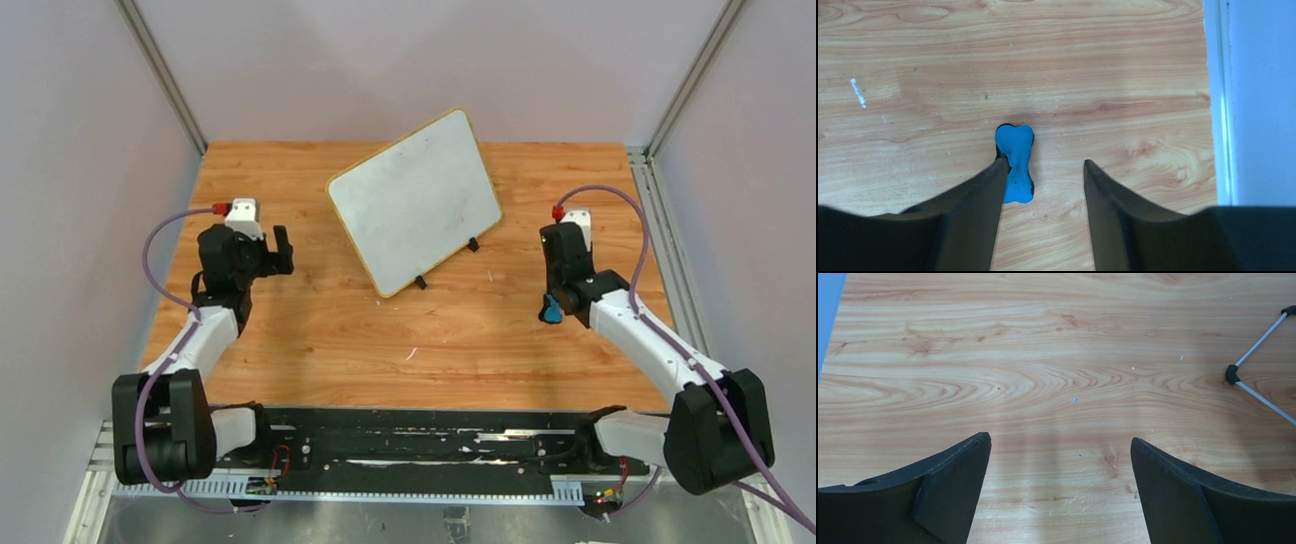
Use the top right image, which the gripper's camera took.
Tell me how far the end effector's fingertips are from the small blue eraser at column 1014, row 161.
8.0 cm
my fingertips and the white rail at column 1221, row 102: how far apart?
31.0 cm
